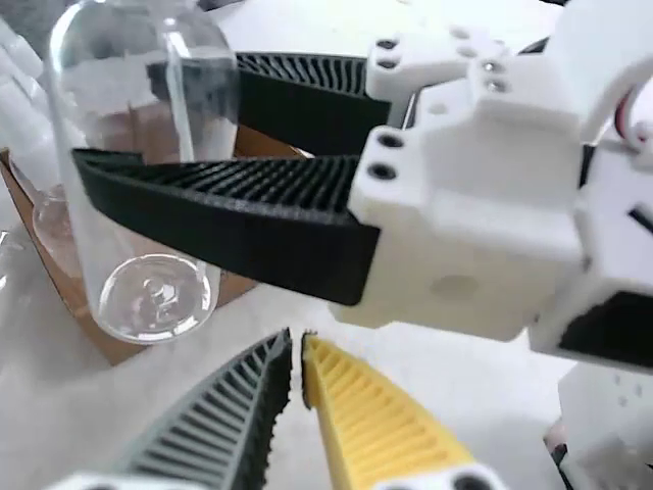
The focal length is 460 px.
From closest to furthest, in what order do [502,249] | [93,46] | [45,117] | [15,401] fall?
[502,249]
[93,46]
[45,117]
[15,401]

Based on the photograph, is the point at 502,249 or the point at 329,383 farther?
the point at 329,383

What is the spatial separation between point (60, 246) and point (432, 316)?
18.9 centimetres

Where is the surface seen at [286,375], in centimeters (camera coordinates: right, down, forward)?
(-1.1, 3.3, 11.6)

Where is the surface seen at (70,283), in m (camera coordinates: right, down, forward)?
(-0.132, 0.019, 0.237)

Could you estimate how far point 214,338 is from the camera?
0.914 ft

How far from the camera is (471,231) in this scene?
0.261 ft

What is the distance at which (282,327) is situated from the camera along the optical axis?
0.931ft

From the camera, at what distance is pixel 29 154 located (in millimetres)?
179

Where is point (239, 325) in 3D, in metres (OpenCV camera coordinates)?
(-0.055, 0.049, 0.285)

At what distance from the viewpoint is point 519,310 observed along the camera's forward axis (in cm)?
9.1

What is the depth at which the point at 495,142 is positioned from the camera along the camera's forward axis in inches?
3.38

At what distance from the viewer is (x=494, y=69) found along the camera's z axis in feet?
0.31

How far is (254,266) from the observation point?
91mm

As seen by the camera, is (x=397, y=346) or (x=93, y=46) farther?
(x=397, y=346)

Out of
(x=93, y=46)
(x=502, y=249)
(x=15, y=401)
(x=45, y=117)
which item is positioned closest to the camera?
(x=502, y=249)

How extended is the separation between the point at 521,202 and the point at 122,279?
0.366ft

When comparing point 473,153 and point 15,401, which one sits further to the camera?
point 15,401

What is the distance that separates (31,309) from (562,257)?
0.31 m

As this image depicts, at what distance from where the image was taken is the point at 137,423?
24.5cm

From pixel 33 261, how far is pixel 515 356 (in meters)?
0.31

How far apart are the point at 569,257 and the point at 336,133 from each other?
0.07 meters

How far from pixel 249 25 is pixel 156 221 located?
478 mm
